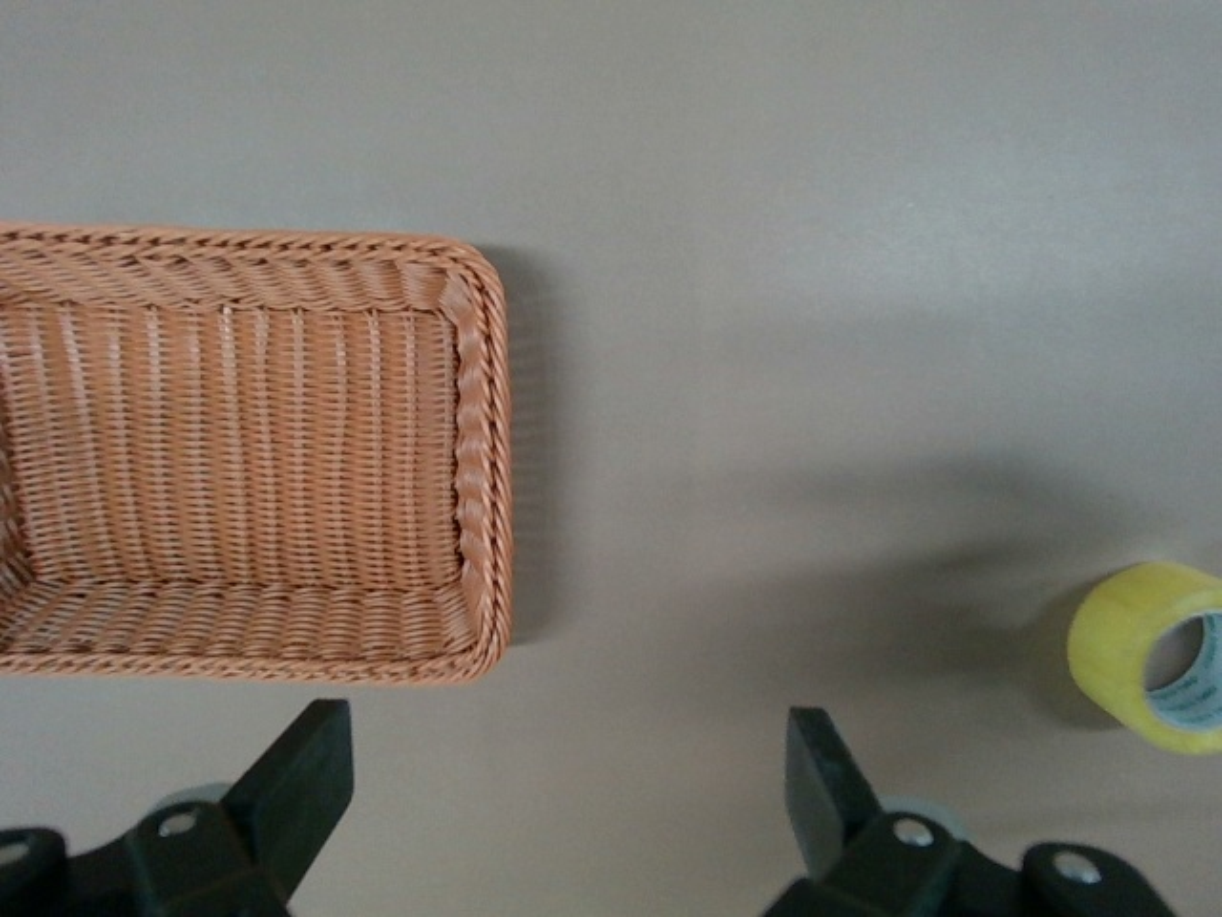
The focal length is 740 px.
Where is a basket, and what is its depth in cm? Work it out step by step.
Location: (480, 480)
Opposite edges: (249, 677), (260, 234)
Size in the image = sqrt((260 - 249)^2 + (677 - 234)^2) = 443 px
Actual size: about 24.5 cm
Distance = focal length * actual size / size in the image = 740 * 24.5 / 443 = 40.9 cm
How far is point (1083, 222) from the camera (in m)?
0.444
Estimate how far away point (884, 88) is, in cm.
42.7
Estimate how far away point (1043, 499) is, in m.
0.475
